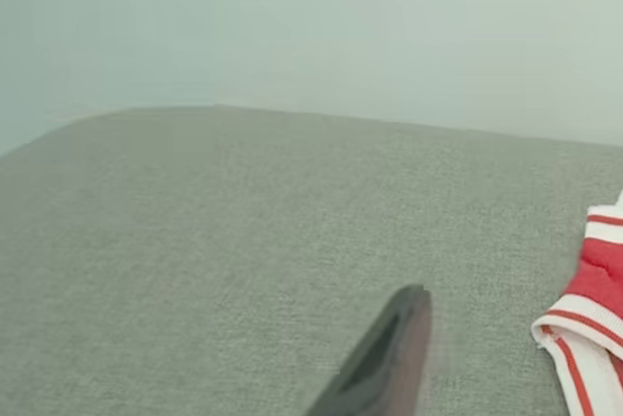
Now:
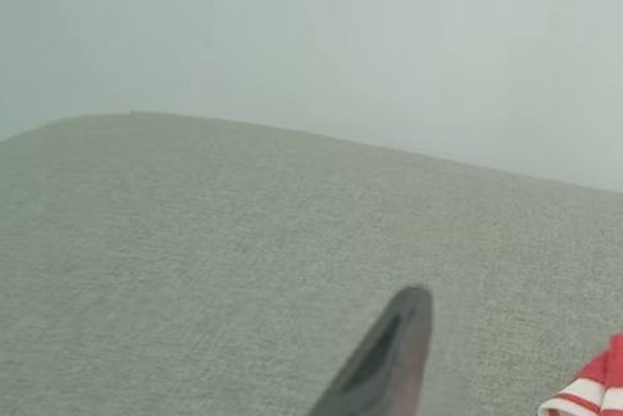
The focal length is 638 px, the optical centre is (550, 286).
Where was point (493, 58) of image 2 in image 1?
[479, 27]
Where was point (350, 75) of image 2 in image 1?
[344, 57]
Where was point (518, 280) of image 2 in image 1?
[513, 222]
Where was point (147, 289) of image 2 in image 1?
[178, 253]
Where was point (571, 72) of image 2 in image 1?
[555, 35]
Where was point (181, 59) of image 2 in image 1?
[183, 56]
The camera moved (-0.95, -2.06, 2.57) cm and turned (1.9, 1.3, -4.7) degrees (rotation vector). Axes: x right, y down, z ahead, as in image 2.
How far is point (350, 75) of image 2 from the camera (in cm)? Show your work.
In image 1: (344, 57)
Lens distortion: small
Corrected for the turn = (344, 57) rotated by (-1.9, -1.3, 4.7) degrees = (349, 62)
Disparity in y = 62 - 75 = -13 px
Pixels from centre = 62 - 286 = -224 px
Depth = (focal length · move down - pixels from centre · move ahead) / disparity = (638 · (-2.06) - (-224) · 2.57) / (-13) = (-1314.28 - (-575.68)) / (-13) = -738.6 / (-13) = 56.8 cm
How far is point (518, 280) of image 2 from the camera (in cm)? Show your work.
In image 1: (513, 222)
Lens distortion: small
Corrected for the turn = (513, 222) rotated by (-1.9, -1.3, 4.7) degrees = (503, 240)
Disparity in y = 240 - 280 = -40 px
Pixels from centre = 240 - 286 = -46 px
Depth = (focal length · move down - pixels from centre · move ahead) / disparity = (638 · (-2.06) - (-46) · 2.57) / (-40) = (-1314.28 - (-118.22)) / (-40) = -1196.06 / (-40) = 29.9 cm
